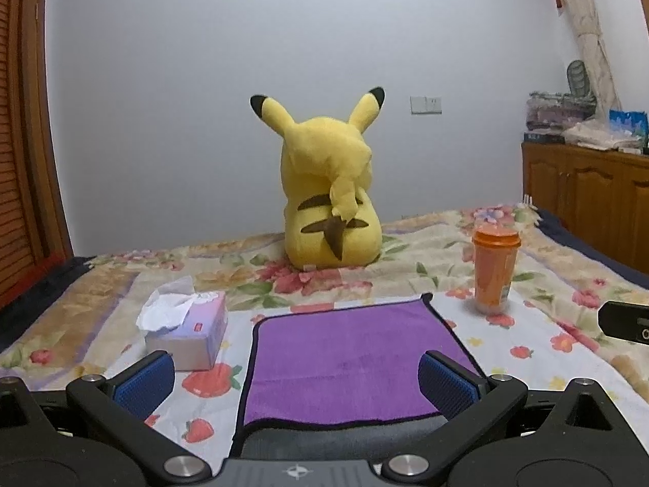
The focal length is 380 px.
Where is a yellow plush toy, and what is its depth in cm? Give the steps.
Location: (330, 220)
Edge pixels: (318, 116), (327, 267)
Size in pixels = sqrt((327 - 318)^2 + (267 - 116)^2) = 151 px
Actual size: about 35.2 cm
Distance from the camera = focal length * actual size / size in pixels = 380 * 35.2 / 151 = 88.6 cm
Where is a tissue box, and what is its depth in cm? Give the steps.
Location: (194, 342)
Edge pixels: (184, 320), (212, 365)
Size in pixels = sqrt((212 - 184)^2 + (365 - 320)^2) = 53 px
Actual size: about 7.3 cm
Distance from the camera = focal length * actual size / size in pixels = 380 * 7.3 / 53 = 52.3 cm
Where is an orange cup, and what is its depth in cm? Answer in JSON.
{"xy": [495, 243], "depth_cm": 52.1}
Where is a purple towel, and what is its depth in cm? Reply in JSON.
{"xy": [342, 365], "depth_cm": 47.7}
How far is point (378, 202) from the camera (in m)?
1.89
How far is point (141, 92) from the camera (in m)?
1.63
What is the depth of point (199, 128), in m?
1.72
